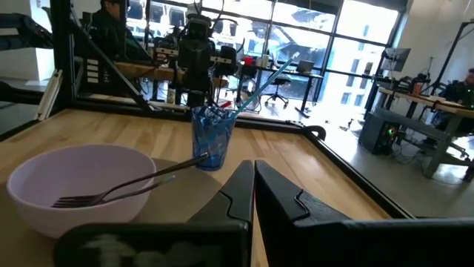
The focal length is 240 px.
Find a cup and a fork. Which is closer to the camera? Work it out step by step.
Cup: pixel (212, 122), depth ≈ 43.8 cm
Fork: pixel (78, 201), depth ≈ 28.6 cm
Compare the depths: 28.6 < 43.8
Answer: fork
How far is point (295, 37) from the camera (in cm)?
446.6
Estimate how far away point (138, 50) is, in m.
1.760
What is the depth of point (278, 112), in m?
4.100
